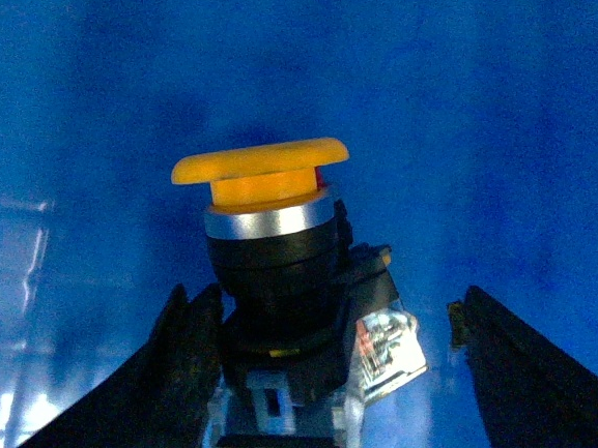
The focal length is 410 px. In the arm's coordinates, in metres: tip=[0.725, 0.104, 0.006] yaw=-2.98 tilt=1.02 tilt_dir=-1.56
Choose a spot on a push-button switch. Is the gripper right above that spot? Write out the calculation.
Push-button switch: pixel (273, 251)
Where the gripper would land: (340, 298)
Gap right in the picture ≈ -0.019 m
Gap up in the picture ≈ 0.006 m
Picture right, in the arm's axes = (cos(yaw), sin(yaw)) = (cos(-2.98), sin(-2.98)) = (-0.987, -0.161)
Picture up, in the arm's axes = (-sin(yaw), cos(yaw)) = (0.161, -0.987)
Move = gap right · picture right + gap up · picture up = -0.019 · (-0.987, -0.161) + 0.006 · (0.161, -0.987) = (0.020, -0.003) m
Target = tip + move = (0.725, 0.104) + (0.020, -0.003) = (0.745, 0.101) m
Distance to move = √(0.020² + (-0.003)²) = 0.02022 m
Lined up (within 0.02 m)? 0.02022 ≥ 0.02, so no
